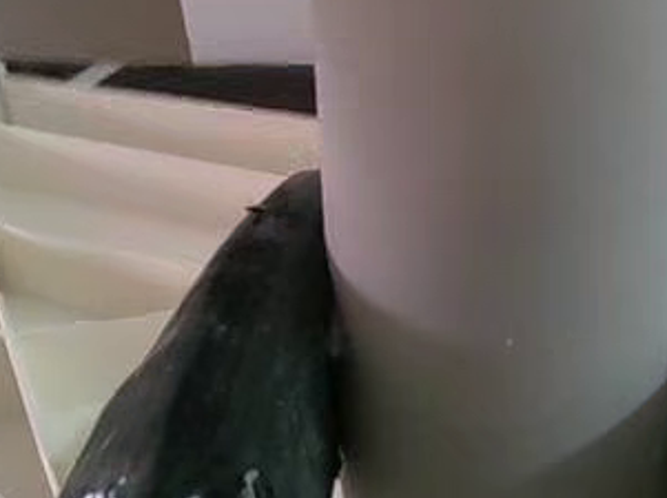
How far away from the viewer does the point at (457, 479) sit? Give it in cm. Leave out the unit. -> 7.4
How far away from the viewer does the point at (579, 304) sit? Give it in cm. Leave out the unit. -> 6.3
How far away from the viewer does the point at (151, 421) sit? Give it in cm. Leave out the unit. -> 6.5
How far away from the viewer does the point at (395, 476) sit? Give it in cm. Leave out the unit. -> 7.8
